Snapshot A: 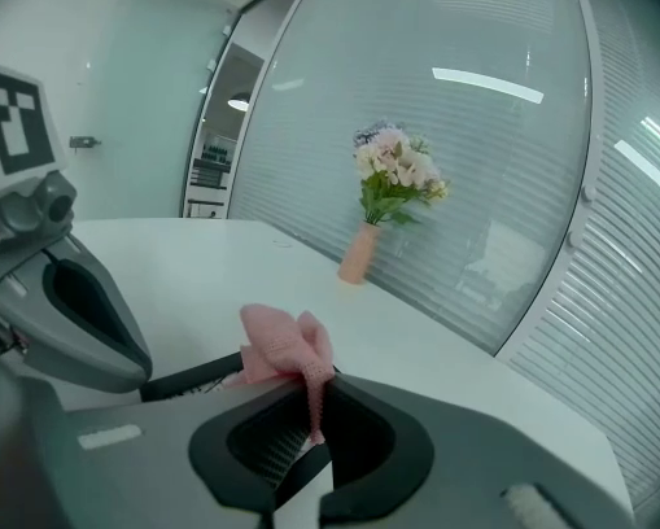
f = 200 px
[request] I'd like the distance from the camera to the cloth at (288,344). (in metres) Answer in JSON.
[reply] {"value_m": 0.107}
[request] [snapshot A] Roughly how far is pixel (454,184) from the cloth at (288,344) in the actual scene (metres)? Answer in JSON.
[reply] {"value_m": 0.434}
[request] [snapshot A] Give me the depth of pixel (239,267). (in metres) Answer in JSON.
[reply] {"value_m": 0.314}
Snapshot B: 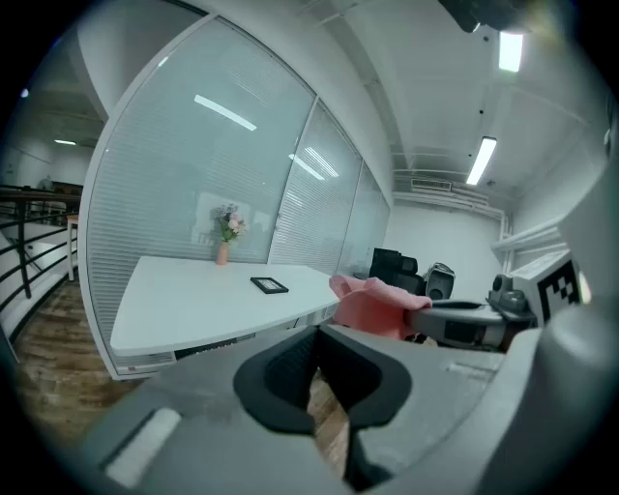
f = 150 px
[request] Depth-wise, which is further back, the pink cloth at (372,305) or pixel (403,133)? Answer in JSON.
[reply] {"value": "pixel (403,133)"}
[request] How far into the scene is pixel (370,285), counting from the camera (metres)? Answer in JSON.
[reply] {"value_m": 0.137}
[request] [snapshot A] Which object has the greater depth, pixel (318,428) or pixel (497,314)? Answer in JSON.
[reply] {"value": "pixel (497,314)"}
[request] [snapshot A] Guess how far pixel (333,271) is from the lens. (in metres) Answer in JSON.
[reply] {"value_m": 0.438}
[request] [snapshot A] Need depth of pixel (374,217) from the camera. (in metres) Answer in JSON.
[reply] {"value_m": 0.363}
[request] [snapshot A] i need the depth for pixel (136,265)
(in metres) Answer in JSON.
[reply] {"value_m": 0.214}
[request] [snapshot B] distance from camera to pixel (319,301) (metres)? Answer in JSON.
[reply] {"value_m": 0.624}
